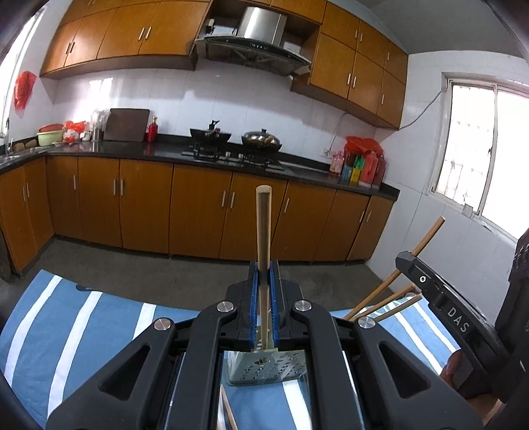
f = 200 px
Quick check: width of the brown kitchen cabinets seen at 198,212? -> I'd put it at 38 centimetres.
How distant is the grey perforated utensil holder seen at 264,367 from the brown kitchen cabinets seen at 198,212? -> ~118 centimetres
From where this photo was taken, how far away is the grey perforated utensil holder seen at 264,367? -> Around 22 centimetres.
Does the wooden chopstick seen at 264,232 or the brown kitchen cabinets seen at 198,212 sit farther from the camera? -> It would be the brown kitchen cabinets.
